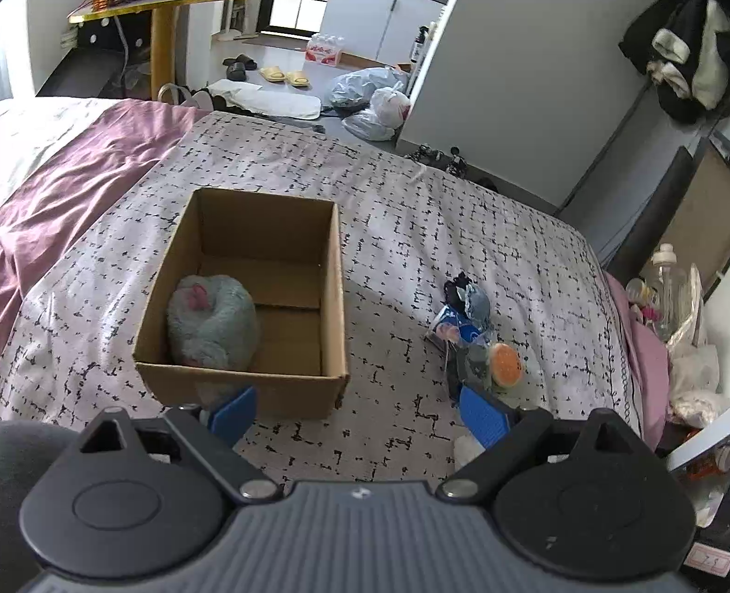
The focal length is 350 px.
So how far is the orange burger plush at (506, 362) from the spot at (77, 181) (cm)? Leave out the unit. 69.6
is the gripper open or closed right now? it's open
Which is closest to the camera between the point at (591, 174) and the blue packet at (457, 328)? blue packet at (457, 328)
Which object lies further away from the lens, the orange burger plush at (506, 362) or the patterned bed cover at (411, 219)? patterned bed cover
what is distance of the spot at (77, 181) to the camera
I need it in cm. Leave out the unit. 40.1
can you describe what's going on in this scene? a gripper is held over a bed with a white and dark patterned cover, and an open cardboard box with a fluffy grey toy inside sits on the left. a small cluster of mixed items lies on the cover to the right. behind the bed there are plastic bags and footwear on the floor.
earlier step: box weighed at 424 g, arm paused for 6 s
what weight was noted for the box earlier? 424 g
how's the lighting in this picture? fairly bright, looks like daylight
